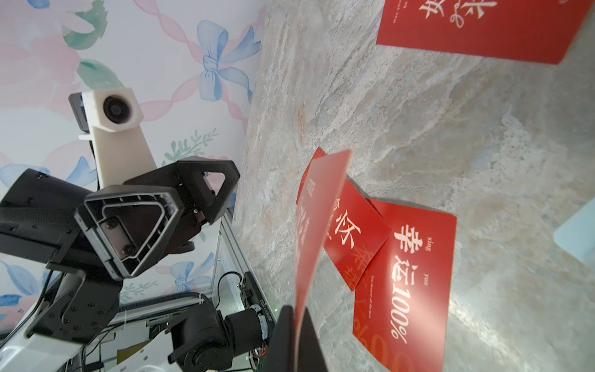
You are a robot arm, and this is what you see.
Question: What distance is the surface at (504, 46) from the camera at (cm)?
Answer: The z-distance from the camera to the surface at (504, 46) is 15.2 cm.

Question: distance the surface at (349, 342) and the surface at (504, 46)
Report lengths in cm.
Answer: Measured in 3D, the distance from the surface at (349, 342) to the surface at (504, 46) is 28.8 cm.

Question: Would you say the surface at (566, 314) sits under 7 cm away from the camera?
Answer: nope

